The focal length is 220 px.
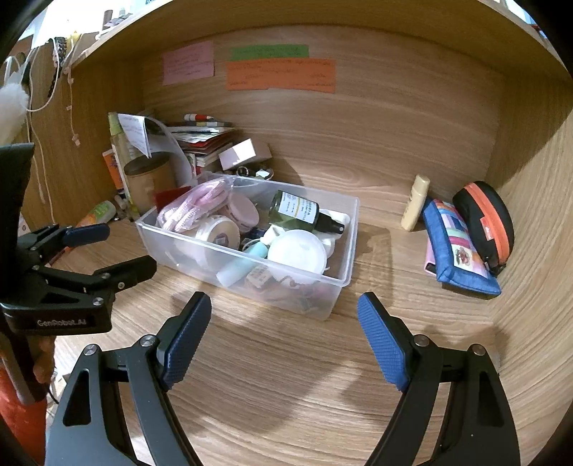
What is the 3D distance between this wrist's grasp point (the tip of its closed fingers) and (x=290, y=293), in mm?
84

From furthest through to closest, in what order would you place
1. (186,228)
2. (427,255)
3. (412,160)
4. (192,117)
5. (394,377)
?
(192,117) > (412,160) > (427,255) > (186,228) > (394,377)

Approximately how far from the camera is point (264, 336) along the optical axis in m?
0.213

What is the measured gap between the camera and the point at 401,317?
0.225 metres

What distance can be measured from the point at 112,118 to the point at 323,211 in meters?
0.409

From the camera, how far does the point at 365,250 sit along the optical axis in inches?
12.53

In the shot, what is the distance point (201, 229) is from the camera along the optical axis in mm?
237

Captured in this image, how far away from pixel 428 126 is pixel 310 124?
0.691ft

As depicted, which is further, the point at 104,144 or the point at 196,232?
the point at 104,144

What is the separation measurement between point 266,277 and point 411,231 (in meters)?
0.297

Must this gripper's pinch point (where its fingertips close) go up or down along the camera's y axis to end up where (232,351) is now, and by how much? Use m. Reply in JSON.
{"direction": "down", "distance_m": 0.076}

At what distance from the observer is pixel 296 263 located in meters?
0.234

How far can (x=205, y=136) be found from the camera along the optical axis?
0.326 metres

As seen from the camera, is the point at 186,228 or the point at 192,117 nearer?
the point at 186,228

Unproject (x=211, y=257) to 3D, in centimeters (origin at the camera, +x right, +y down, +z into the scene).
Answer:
(-7.4, 1.9, 22.0)

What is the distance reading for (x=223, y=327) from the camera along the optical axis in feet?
0.716

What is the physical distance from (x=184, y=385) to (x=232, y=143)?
0.408 meters

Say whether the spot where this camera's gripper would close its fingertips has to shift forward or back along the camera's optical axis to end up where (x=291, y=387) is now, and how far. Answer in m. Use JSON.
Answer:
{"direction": "forward", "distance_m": 0.041}

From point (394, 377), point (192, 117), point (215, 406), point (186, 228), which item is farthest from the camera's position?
point (192, 117)

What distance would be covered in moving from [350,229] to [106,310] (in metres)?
0.252

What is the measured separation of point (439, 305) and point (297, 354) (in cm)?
20.1

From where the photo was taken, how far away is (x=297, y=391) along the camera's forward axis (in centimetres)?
16.7

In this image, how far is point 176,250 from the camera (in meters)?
0.240

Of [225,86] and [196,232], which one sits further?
[225,86]

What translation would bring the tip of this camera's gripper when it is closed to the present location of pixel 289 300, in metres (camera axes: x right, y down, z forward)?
(0.006, 0.026, 0.092)

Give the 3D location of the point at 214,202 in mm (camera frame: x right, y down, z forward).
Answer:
(-85, -46, 263)

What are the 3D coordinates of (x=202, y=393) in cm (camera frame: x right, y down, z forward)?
(-7.5, 14.3, 15.9)
